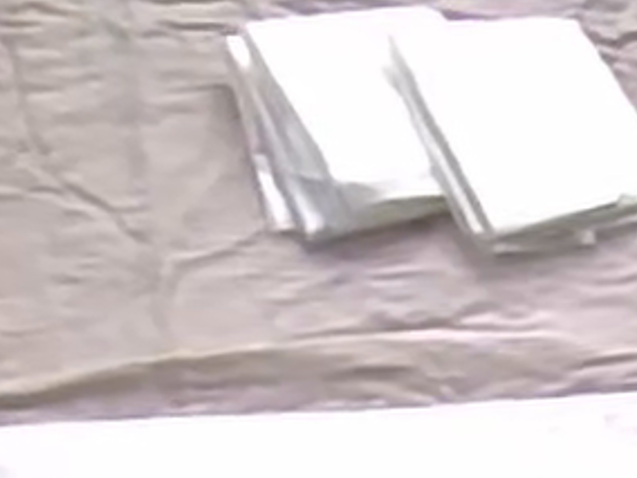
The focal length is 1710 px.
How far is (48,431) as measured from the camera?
451 millimetres

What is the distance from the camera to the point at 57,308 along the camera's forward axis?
1.580ft

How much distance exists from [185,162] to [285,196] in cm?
3.4

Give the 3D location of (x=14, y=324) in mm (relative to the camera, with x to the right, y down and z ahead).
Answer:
(-82, 23, 478)

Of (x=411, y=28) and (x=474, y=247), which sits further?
(x=411, y=28)

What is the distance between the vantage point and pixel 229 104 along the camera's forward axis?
53.8 cm

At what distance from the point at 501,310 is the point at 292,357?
62mm

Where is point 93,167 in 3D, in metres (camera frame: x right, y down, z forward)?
(-0.066, -0.021, 0.523)

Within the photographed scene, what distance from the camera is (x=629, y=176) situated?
51.2cm

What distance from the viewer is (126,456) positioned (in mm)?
444

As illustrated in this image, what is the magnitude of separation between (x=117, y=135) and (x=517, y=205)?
124 millimetres

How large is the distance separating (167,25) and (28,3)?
0.05 m

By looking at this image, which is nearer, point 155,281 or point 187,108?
point 155,281

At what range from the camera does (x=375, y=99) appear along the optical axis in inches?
20.43

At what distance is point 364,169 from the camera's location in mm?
501

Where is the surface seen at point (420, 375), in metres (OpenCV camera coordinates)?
(0.027, 0.037, 0.462)

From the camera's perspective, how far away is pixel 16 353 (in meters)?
0.47

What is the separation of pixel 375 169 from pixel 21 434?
0.418 ft

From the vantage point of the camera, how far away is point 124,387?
456 millimetres

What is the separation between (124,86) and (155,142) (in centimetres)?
2.8
